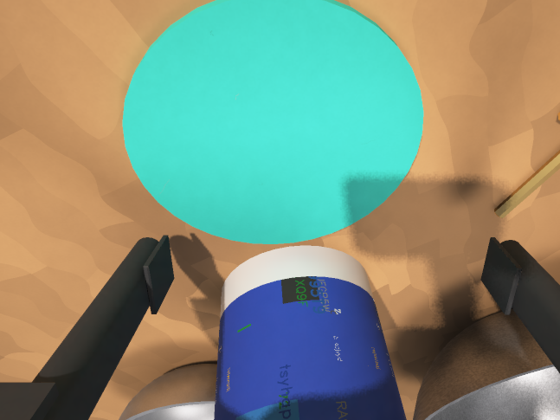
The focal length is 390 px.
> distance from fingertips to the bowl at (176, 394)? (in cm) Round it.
~11 cm.
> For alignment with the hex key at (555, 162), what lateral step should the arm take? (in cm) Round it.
Right 8 cm.
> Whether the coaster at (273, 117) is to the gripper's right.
No.
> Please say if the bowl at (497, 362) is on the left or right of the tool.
Right.
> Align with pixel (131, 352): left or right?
Left.
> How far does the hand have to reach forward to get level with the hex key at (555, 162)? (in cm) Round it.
~2 cm.
